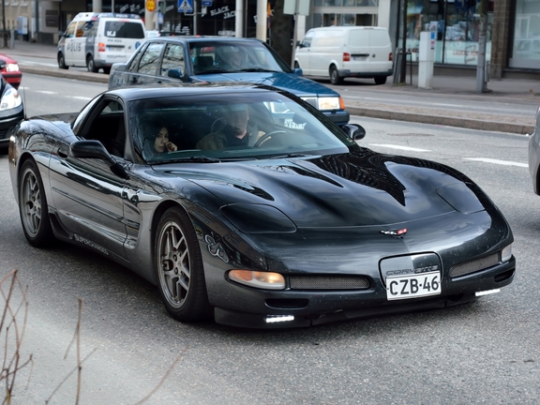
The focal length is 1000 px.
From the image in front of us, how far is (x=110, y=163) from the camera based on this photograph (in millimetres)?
6016

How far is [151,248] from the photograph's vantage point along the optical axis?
5.54 m

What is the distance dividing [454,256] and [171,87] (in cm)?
245

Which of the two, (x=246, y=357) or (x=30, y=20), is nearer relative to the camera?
(x=246, y=357)

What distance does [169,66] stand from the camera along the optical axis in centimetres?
1495

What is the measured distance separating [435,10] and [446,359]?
115ft

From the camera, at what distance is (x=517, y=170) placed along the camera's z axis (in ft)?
38.3

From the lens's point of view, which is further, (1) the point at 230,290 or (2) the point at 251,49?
(2) the point at 251,49

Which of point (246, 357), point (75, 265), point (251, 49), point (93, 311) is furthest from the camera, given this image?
point (251, 49)

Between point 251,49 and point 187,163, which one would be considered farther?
point 251,49

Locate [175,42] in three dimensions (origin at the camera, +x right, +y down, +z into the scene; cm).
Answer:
(-141, -240, 1500)

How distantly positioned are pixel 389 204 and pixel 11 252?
3179 millimetres

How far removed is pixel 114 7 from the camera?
6671cm

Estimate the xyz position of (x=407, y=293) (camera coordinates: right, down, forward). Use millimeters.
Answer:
(677, 451, 4936)

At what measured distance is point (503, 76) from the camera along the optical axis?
114 ft

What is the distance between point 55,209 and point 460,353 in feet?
10.8

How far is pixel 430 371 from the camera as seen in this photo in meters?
4.50

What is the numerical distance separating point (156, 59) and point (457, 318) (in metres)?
10.7

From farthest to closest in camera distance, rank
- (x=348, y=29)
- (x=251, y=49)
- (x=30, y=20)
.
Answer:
(x=30, y=20) → (x=348, y=29) → (x=251, y=49)

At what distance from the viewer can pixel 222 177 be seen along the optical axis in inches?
217

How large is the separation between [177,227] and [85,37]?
31439 millimetres

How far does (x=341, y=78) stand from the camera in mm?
32134

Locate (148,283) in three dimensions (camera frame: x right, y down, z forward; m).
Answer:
(-0.76, 0.51, 6.28)
